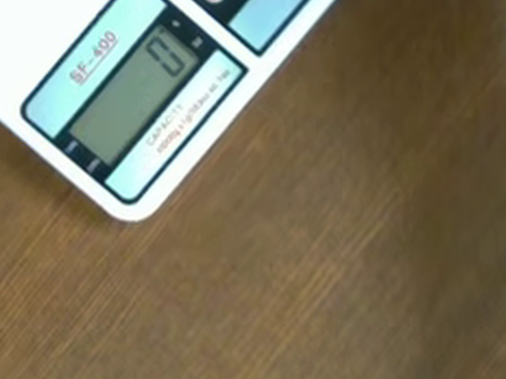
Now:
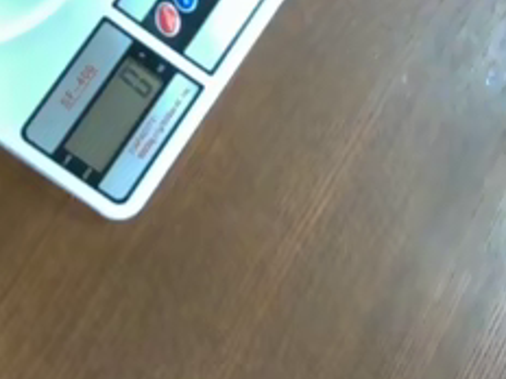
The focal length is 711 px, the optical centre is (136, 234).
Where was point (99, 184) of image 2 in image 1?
[106, 178]
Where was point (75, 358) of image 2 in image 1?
[62, 371]
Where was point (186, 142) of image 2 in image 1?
[218, 136]
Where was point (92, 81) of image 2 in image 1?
[111, 52]
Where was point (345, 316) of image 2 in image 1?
[384, 364]
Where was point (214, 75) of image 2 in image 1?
[264, 55]
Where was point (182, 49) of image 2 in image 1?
[226, 19]
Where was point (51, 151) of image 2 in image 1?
[53, 134]
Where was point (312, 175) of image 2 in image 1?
[370, 189]
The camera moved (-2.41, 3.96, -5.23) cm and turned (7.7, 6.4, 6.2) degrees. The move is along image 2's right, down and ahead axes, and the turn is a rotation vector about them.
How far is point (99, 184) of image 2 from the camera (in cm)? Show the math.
Same point in image 1: (106, 178)
Lens distortion: small
Without the rotation = (106, 178) rotated by (-7.7, -6.4, -6.2) degrees = (25, 281)
Shift in y = 281 - 184 = 97 px
Pixels from centre = 281 - 234 = 47 px
Depth = (focal length · move down - pixels from centre · move ahead) / shift = (711 · 3.96 - 47 · (-5.23)) / 97 = (2815.56 - (-245.81)) / 97 = 3061.37 / 97 = 31.6 cm
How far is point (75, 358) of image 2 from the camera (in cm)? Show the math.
Same point in image 1: (62, 371)
Lens distortion: small
Without the rotation = (62, 371) rotated by (-7.7, -6.4, -6.2) degrees = (-2, 489)
Shift in y = 489 - 358 = 131 px
Pixels from centre = 489 - 234 = 255 px
Depth = (focal length · move down - pixels from centre · move ahead) / shift = (711 · 3.96 - 255 · (-5.23)) / 131 = (2815.56 - (-1333.65)) / 131 = 4149.21 / 131 = 31.7 cm
